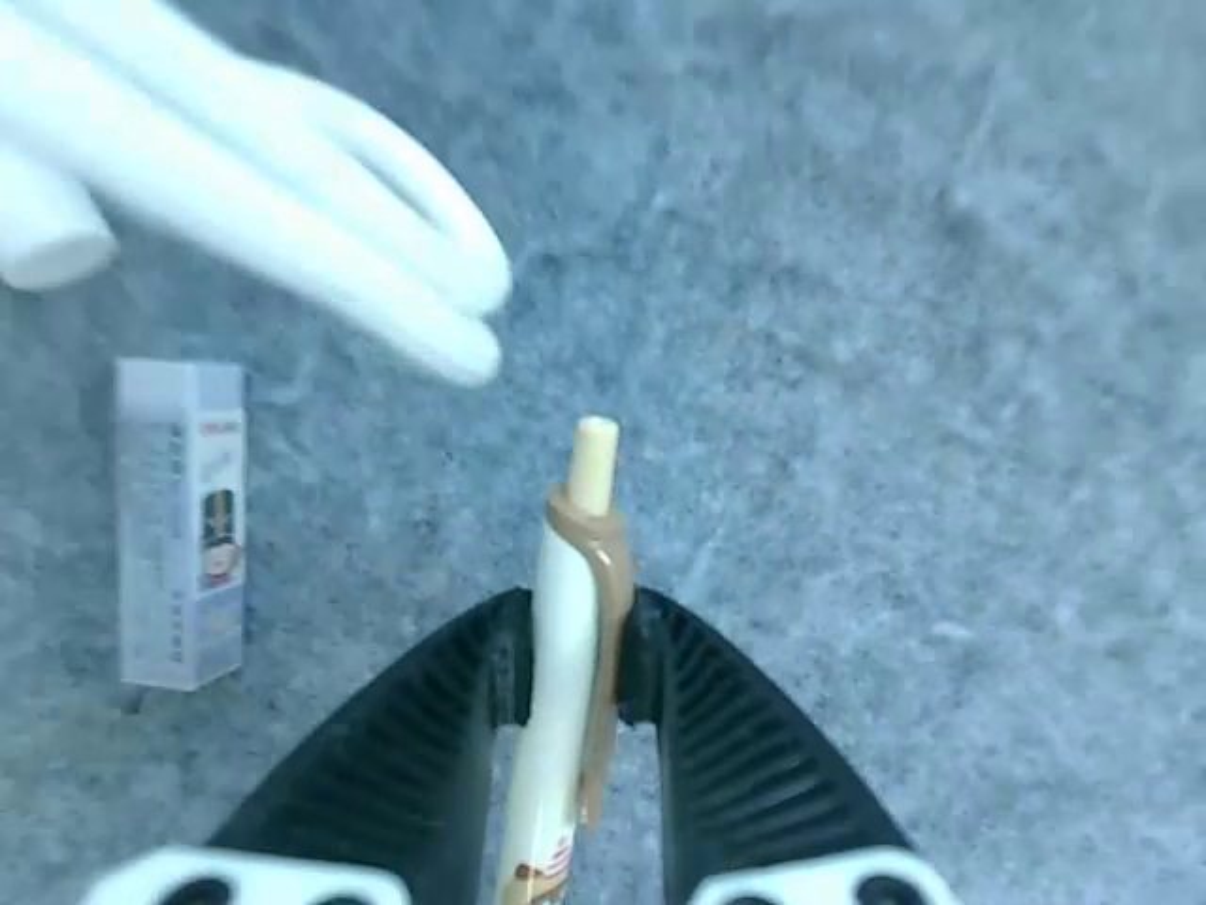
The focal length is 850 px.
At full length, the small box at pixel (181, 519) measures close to 6.0 cm.
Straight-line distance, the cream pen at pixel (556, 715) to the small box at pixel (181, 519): 8.0 cm.
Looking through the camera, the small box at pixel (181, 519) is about 15.3 cm away.
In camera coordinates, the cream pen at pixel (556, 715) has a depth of 12.4 cm.
